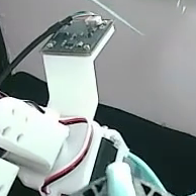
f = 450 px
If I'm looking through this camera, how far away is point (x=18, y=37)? around 90.6 cm
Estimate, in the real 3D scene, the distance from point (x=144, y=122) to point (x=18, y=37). around 32.2 cm
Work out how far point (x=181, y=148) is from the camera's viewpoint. around 66.8 cm
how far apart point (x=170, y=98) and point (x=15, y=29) around 35.9 cm
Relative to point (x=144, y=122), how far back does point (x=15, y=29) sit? around 16.7 cm
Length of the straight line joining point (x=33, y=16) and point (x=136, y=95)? around 24.6 cm
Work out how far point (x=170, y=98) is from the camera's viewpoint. around 69.5 cm
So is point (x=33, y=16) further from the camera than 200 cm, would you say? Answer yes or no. no
